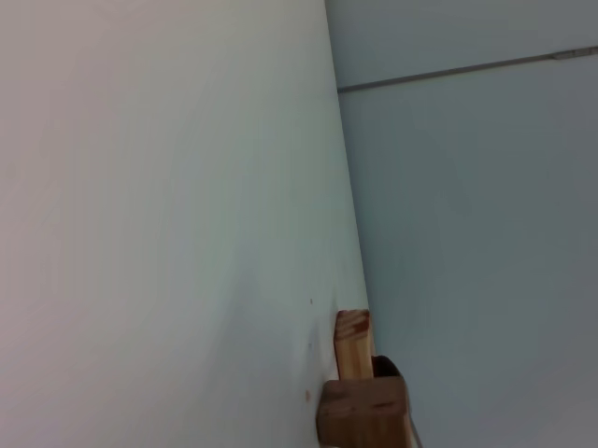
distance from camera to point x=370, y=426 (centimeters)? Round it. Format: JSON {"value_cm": 19}
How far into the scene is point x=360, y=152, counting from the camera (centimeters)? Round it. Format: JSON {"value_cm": 48}
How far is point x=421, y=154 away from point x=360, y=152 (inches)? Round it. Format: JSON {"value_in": 2}
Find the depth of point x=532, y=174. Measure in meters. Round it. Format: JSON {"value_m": 0.46}
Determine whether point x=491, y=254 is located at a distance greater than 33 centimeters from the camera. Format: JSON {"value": true}
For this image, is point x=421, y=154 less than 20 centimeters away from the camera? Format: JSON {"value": false}
